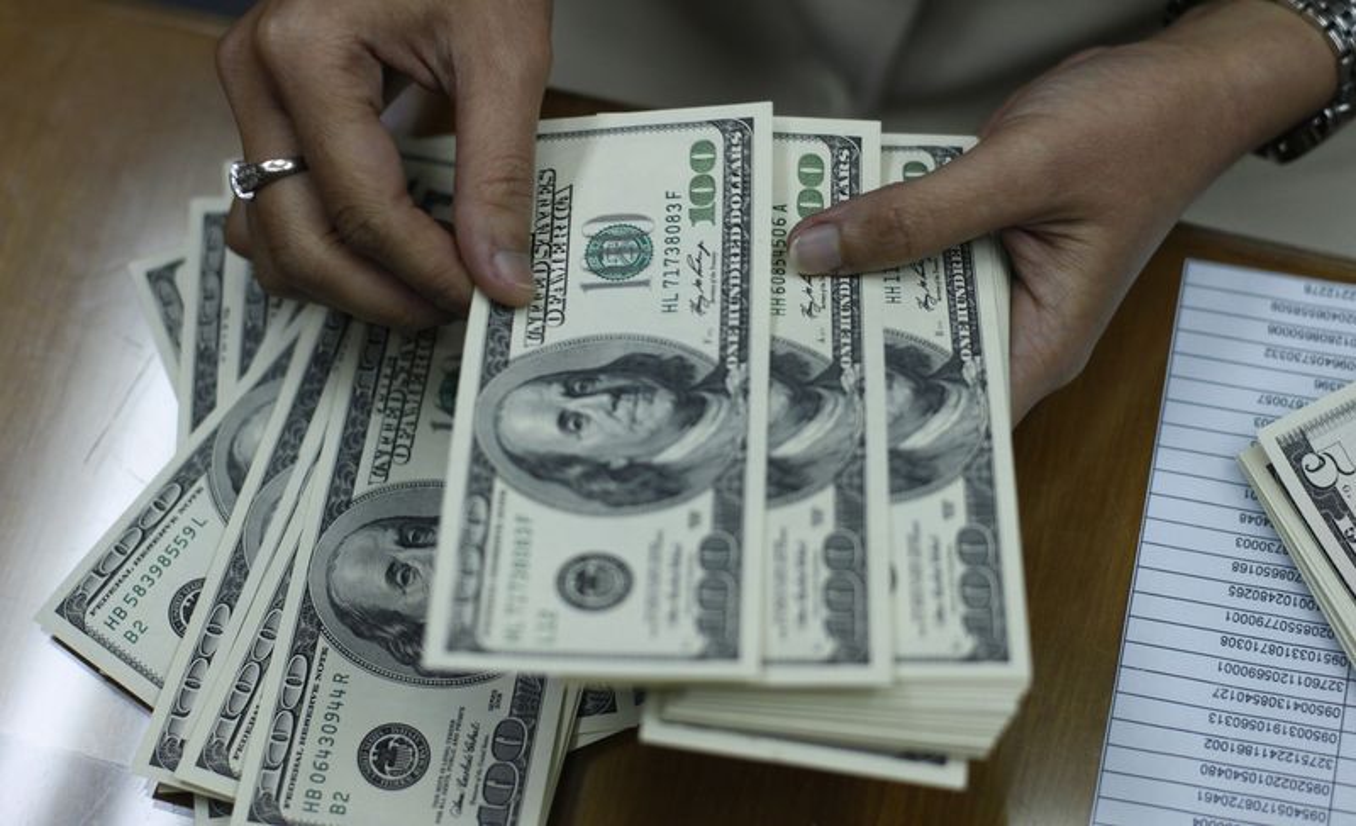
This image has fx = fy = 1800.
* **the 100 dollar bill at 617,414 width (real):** 7.2 centimetres
